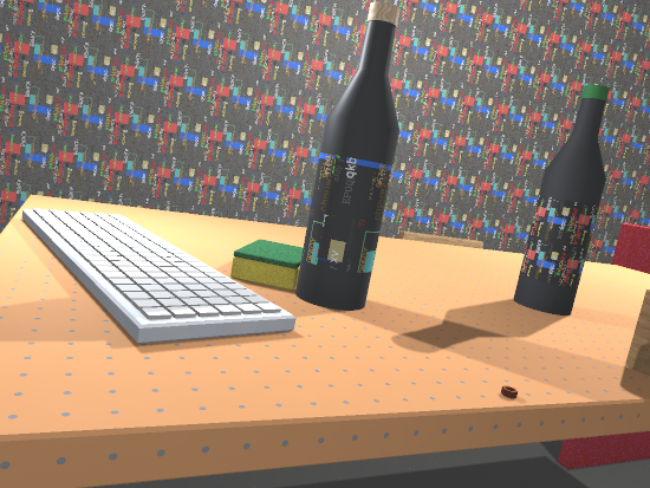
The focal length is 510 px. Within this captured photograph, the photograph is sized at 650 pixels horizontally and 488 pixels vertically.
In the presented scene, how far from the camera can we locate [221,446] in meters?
0.27

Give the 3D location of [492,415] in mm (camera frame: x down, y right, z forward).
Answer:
(115, 112, 346)

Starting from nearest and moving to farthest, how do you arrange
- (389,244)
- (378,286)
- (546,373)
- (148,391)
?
(148,391) → (546,373) → (378,286) → (389,244)

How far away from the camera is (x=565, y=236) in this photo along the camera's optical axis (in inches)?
26.25

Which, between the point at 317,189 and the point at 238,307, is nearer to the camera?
the point at 238,307

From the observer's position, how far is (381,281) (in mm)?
687

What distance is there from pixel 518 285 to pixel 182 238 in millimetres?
480

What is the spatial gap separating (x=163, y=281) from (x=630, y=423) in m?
0.40

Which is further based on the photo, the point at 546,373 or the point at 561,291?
the point at 561,291

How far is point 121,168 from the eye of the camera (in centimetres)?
272.6

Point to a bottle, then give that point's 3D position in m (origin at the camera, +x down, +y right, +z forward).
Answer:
(565, 214), at (-0.038, 0.311, 0.665)

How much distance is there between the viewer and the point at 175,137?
276.6cm

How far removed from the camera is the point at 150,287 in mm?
415

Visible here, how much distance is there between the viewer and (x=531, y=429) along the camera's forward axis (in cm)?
36.6

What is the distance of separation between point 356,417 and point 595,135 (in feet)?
1.81

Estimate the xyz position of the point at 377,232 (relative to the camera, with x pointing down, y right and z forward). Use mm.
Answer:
(-12, 53, 522)

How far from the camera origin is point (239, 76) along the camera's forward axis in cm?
278.9

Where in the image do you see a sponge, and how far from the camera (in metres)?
(267, 264), 0.553 metres

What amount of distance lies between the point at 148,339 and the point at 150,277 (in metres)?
0.12
